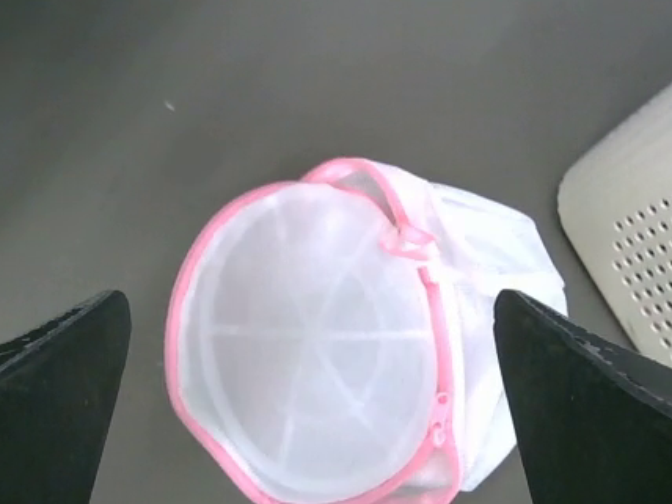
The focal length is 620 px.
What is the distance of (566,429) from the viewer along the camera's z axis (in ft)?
0.36

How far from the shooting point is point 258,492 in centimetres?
26.5

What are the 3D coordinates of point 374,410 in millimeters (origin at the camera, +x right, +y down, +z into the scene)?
(19, 77, 306)

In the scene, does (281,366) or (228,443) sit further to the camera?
(281,366)

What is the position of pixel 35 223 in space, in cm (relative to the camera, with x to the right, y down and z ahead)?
(-17.2, -1.6, 34.7)

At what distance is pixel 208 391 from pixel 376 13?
0.987ft

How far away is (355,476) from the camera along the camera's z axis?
0.29m

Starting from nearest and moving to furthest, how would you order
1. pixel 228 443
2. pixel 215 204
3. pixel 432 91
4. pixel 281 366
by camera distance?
pixel 228 443
pixel 281 366
pixel 215 204
pixel 432 91

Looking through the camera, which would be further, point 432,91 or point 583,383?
point 432,91

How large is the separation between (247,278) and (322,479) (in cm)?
9.8

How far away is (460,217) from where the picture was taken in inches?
13.18

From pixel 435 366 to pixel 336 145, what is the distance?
162 mm

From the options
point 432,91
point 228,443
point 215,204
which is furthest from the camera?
point 432,91

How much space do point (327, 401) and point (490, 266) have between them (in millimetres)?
113

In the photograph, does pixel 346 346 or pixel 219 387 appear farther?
pixel 346 346

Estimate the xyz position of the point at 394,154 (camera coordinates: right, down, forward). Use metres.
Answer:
(0.039, -0.065, 0.406)

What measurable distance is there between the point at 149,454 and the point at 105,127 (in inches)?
7.59

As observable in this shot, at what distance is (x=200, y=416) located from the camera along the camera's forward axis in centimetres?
25.5

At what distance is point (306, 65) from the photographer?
1.349 ft

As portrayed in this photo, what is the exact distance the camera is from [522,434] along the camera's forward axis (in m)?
0.13

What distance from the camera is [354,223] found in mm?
322

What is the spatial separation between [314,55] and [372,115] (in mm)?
58

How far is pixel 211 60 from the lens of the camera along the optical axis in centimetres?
39.8
